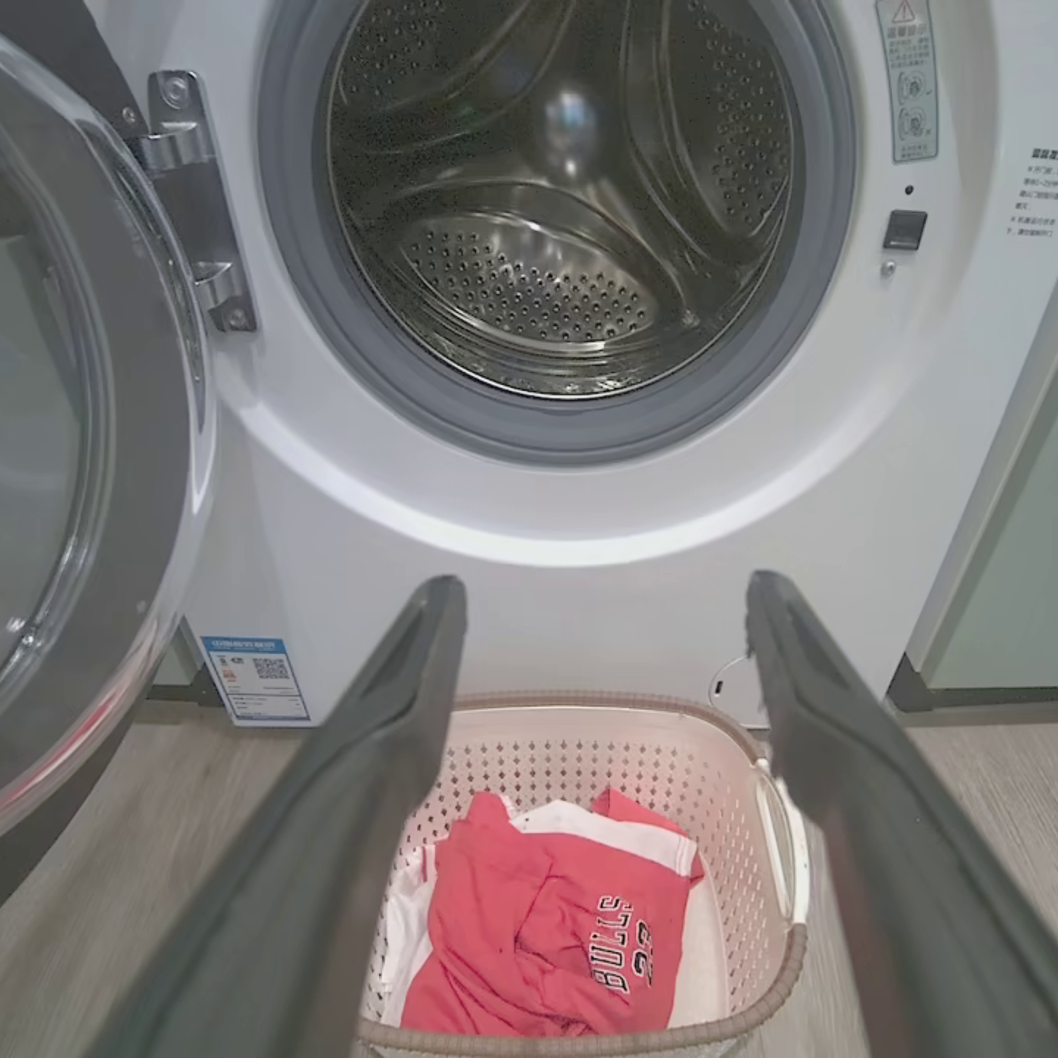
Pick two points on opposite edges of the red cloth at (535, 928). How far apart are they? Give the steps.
True size ≈ 17.5 cm
Edges: (431, 907), (679, 959)
Apparent size = √((679 - 431)² + (959 - 907)²) = 253 px
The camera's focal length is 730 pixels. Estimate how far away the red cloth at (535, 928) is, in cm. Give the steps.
Depth = focal length × true size / apparent size = 730 × 17.5 / 253 = 50.5 cm
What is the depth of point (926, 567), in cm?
57.1
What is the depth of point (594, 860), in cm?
51.3
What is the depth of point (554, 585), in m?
0.569
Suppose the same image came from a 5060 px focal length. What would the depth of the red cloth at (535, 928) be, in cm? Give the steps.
Depth = focal length × true size / apparent size = 5060 × 17.5 / 253 = 350.0 cm
